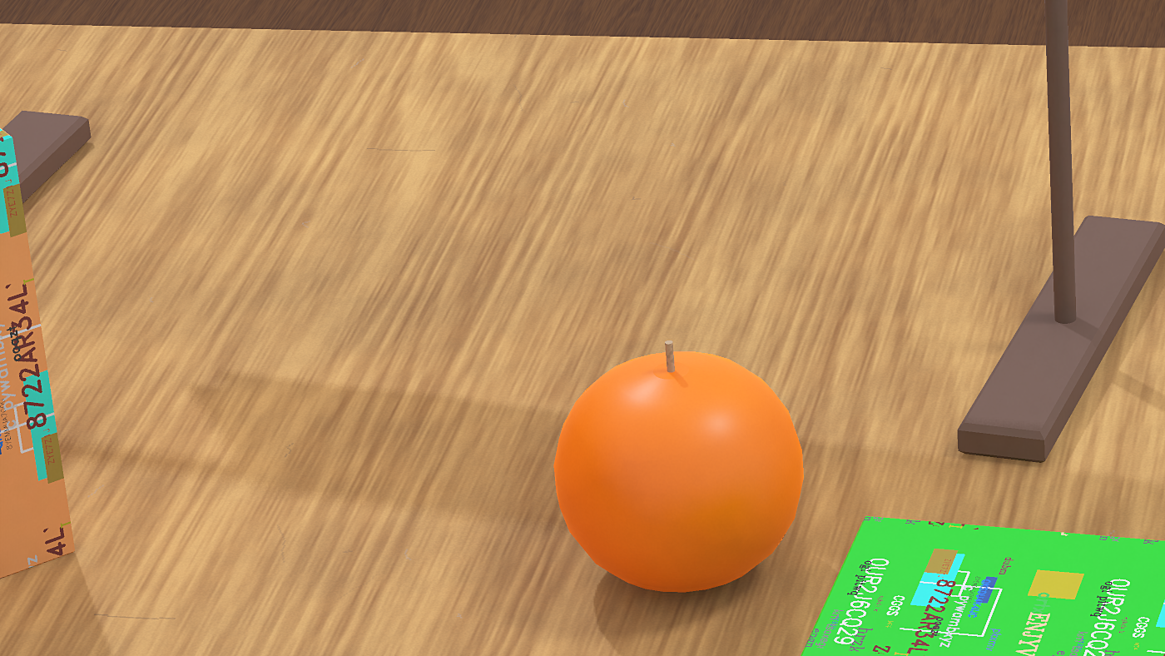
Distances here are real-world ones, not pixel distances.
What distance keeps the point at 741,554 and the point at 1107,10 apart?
254.0 cm

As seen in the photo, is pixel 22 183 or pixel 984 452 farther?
pixel 22 183

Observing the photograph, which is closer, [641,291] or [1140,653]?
[1140,653]

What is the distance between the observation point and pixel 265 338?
63.56 inches

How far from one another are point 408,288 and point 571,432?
0.23 m

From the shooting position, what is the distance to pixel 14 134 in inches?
69.12

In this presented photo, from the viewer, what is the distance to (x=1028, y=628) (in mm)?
1306

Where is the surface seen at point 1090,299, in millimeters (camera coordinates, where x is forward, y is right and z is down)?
(1567, 177, -10)

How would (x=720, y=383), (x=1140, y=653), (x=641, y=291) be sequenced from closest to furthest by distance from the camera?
1. (x=1140, y=653)
2. (x=720, y=383)
3. (x=641, y=291)

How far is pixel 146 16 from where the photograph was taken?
404.3 cm

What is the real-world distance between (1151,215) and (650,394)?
1.015 feet

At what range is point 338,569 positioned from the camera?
1468mm

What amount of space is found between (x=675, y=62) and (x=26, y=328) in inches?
16.70

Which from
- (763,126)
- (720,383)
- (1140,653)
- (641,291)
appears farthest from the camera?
(763,126)

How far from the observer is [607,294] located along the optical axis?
1624 mm

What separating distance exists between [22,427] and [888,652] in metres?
0.32

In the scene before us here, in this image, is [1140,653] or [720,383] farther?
[720,383]

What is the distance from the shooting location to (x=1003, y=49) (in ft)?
5.85

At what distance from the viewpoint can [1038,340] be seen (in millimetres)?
1543

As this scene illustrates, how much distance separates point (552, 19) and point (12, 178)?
8.391 feet

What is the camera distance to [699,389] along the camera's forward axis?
4.618 ft

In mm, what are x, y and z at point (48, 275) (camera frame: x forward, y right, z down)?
(1672, -198, -20)

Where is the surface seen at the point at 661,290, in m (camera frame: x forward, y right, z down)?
(1.623, 0.028, -0.013)
